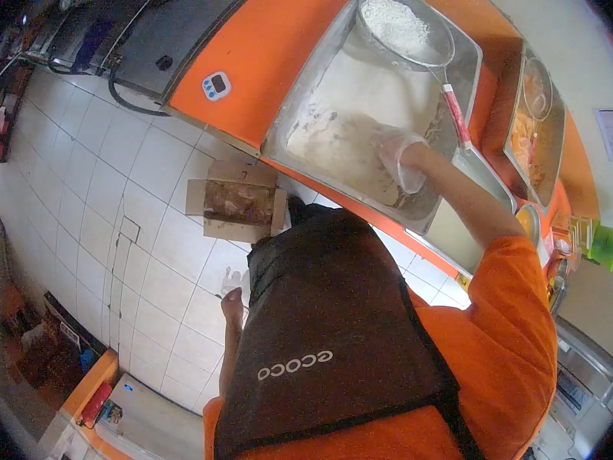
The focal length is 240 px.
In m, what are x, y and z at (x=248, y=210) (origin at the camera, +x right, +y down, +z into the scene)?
(-0.297, -0.097, 1.174)

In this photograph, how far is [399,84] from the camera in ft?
1.485

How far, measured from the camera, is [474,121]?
0.503 m

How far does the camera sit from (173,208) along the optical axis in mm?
1338

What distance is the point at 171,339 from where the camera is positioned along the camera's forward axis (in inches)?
59.40

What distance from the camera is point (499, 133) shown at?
527 millimetres

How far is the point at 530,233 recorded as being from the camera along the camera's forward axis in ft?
2.007

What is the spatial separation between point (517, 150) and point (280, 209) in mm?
1022

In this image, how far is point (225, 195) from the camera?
113.5 centimetres

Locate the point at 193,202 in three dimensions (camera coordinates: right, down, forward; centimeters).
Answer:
(-57.5, -13.8, 110.1)

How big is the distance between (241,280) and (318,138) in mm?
546

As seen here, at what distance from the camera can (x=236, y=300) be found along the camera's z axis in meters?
0.663

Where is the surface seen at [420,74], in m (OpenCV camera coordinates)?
(0.282, -0.381, 0.435)

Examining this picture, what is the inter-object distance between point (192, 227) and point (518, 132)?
5.679 ft

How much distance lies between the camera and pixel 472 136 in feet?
1.672
